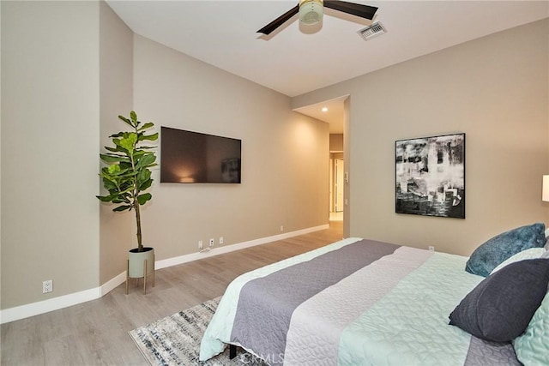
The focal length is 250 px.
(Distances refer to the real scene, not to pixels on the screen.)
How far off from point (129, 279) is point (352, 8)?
3.57 m

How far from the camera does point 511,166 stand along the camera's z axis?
9.98 feet

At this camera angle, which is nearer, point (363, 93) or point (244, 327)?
point (244, 327)

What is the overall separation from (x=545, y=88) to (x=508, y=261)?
2.71 meters

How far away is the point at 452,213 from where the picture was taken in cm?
341

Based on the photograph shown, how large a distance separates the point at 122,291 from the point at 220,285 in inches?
42.1

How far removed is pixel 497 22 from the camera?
116 inches

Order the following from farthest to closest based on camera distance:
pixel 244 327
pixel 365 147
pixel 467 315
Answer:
1. pixel 365 147
2. pixel 244 327
3. pixel 467 315

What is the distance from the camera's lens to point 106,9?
8.86ft

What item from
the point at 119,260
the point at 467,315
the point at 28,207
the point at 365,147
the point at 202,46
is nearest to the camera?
the point at 467,315

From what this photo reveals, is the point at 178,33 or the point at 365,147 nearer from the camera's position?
the point at 178,33

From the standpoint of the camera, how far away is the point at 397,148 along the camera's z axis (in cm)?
388

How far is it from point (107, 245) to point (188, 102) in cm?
226

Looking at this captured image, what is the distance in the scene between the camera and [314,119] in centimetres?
628

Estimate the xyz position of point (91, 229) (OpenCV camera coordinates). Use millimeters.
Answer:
(-1902, 481, 2580)

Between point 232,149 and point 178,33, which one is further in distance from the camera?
point 232,149

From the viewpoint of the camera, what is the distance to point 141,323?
7.02 feet

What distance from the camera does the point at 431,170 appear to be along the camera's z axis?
3547 mm

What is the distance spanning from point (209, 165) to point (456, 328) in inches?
140

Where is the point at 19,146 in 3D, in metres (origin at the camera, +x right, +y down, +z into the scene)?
(-2.27, -0.33, 2.21)

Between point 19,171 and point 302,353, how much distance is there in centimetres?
277

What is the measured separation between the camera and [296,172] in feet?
19.0

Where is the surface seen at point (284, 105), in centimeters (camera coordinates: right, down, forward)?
(22, -170, 548)
